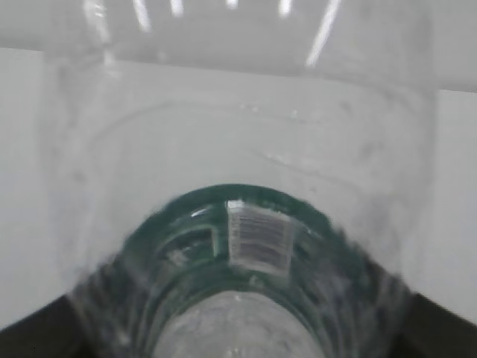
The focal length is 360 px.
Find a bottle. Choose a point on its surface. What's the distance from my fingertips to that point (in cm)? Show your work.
Where the fingertips would meet: pixel (236, 242), depth ≈ 12.1 cm
Bottle: pixel (237, 145), depth ≈ 30.7 cm
Forward = object depth - fingertip depth = 30.7 - 12.1 = 18.6 cm
Right of the fingertips ≈ -0.1 cm
Down from the fingertips ≈ -4.2 cm
Straight-line distance = sqrt(forward^2 + right^2 + down^2) = sqrt(18.6^2 + (-0.1)^2 + (-4.2)^2) = 19.1 cm
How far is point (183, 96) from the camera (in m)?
0.354
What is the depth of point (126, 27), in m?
0.391
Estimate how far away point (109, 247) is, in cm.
22.7
